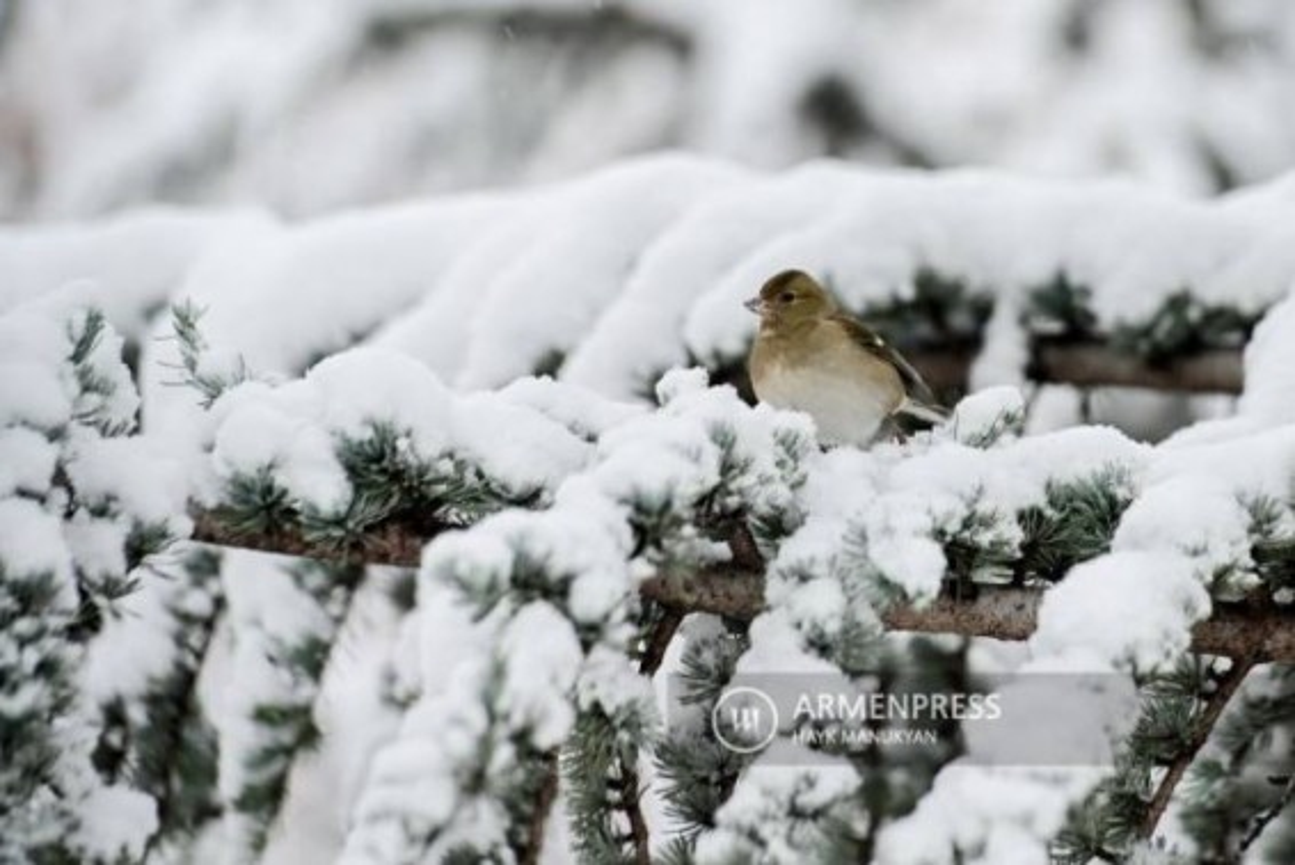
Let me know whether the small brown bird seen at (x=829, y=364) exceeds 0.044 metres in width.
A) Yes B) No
A)
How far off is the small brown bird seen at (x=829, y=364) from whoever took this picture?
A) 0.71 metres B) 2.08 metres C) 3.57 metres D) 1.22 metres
D)
